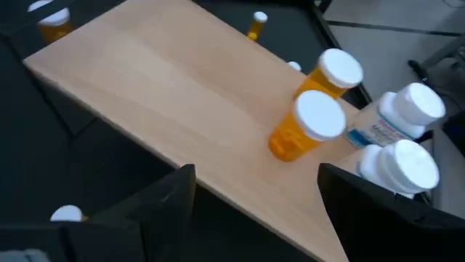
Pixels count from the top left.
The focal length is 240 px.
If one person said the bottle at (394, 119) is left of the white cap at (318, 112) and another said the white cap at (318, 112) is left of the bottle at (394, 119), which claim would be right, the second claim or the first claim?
the second claim
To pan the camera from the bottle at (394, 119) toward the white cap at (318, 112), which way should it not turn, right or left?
right
